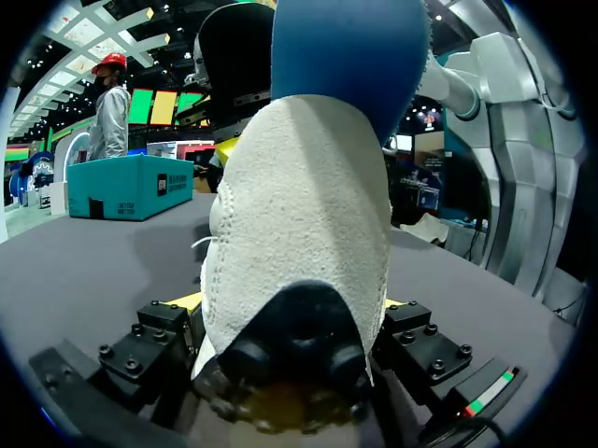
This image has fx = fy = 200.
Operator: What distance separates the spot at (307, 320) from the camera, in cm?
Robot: 4.3 cm
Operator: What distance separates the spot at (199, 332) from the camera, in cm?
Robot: 7.5 cm
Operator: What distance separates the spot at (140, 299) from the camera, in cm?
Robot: 11.9 cm
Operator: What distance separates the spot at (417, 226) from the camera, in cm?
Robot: 207.4 cm
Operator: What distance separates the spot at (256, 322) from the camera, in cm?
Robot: 4.4 cm
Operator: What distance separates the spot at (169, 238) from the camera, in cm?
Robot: 26.5 cm
